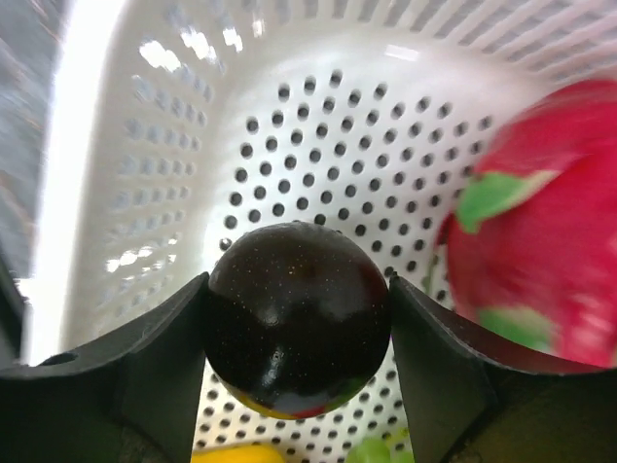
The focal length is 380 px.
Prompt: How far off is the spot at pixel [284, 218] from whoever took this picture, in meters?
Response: 0.19 m

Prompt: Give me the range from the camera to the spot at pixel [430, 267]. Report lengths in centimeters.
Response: 20 cm

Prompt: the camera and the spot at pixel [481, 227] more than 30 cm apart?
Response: No

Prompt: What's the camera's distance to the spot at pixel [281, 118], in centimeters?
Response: 18 cm

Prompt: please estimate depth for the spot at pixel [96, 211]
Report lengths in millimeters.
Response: 109 mm

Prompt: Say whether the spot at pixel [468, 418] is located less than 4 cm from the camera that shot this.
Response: No

